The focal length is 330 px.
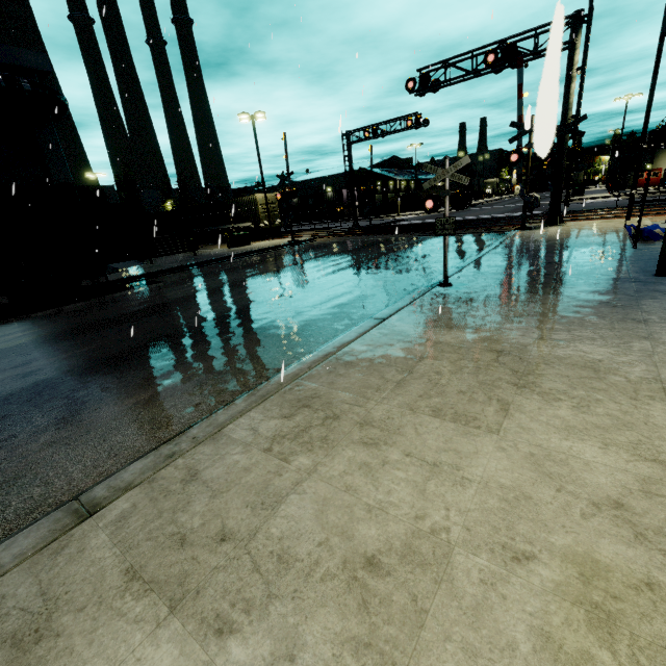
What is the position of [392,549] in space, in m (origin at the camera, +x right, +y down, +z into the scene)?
(0.39, 1.41, 2.16)

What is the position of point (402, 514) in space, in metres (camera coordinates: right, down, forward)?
(0.50, 1.31, 2.40)

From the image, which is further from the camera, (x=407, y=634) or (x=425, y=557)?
(x=425, y=557)

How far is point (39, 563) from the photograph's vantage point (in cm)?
235

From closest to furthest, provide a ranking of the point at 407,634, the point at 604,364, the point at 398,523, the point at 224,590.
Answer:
the point at 407,634 → the point at 224,590 → the point at 398,523 → the point at 604,364

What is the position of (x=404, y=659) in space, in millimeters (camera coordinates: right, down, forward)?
(351, 1607, 1641)

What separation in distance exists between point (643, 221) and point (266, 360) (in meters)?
18.9

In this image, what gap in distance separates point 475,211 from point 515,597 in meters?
47.1

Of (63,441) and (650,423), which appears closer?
(650,423)

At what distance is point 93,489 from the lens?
2.95m

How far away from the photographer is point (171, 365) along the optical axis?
20.2 feet

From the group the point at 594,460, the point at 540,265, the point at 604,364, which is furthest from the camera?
the point at 540,265

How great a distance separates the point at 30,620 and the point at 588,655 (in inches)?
121

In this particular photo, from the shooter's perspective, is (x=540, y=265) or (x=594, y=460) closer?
(x=594, y=460)

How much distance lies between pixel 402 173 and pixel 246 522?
225 feet

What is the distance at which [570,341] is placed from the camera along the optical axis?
4668 mm

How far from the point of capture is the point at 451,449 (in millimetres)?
2961

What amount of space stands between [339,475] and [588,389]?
284 cm

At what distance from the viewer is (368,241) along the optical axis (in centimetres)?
2255

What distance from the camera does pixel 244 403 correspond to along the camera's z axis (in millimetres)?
4043

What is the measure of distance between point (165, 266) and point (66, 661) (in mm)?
20426

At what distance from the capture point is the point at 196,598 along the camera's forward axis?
201cm

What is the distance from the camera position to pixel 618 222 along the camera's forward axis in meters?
15.9
